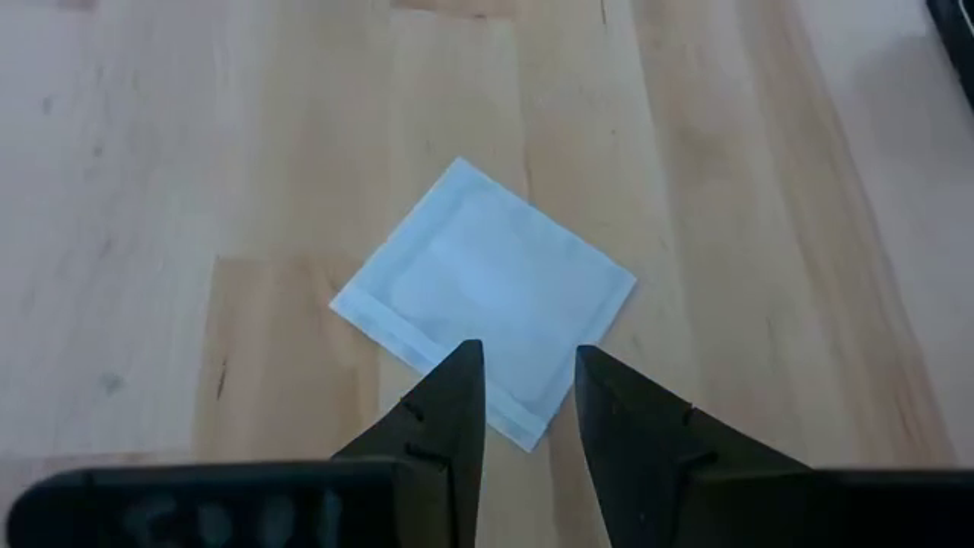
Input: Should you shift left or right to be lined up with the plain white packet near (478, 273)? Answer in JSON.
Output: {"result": "left"}
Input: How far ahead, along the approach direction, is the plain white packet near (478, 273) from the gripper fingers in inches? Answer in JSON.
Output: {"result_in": 1.4}
